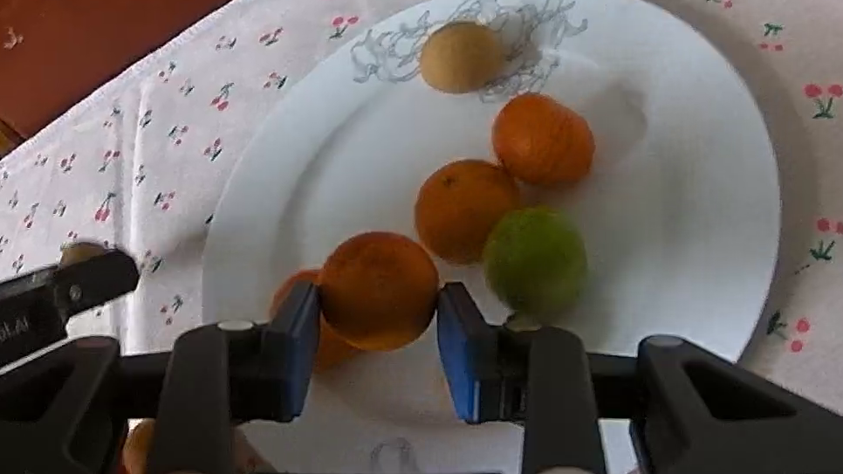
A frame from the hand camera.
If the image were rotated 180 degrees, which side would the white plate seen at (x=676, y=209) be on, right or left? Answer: left
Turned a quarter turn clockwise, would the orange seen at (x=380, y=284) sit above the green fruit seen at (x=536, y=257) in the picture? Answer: yes
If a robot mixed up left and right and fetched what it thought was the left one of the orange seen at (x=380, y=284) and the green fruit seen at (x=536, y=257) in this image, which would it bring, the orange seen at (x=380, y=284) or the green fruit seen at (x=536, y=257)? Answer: the green fruit
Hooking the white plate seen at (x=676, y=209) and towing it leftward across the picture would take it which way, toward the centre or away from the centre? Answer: toward the centre
